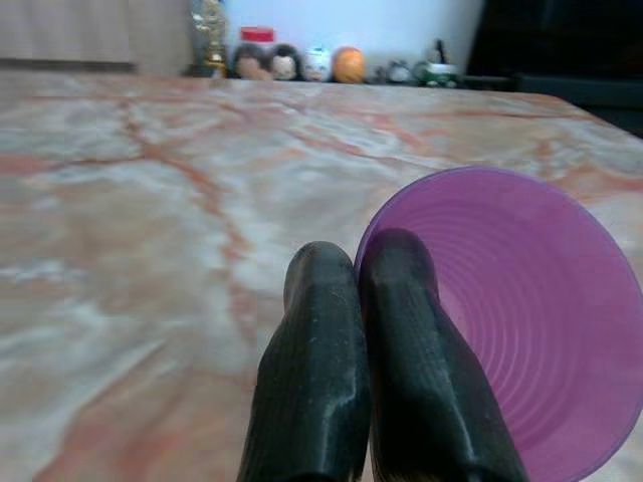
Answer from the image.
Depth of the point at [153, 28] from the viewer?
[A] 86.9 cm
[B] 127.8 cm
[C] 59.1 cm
A
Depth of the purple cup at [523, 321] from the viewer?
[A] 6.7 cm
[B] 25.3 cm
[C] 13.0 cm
C
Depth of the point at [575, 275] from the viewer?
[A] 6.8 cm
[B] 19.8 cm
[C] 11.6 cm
C
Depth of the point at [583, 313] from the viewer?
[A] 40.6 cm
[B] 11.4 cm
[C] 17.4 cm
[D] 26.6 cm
B
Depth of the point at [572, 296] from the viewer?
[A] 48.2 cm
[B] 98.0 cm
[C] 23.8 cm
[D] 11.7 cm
D
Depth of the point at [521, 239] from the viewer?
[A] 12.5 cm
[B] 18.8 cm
A
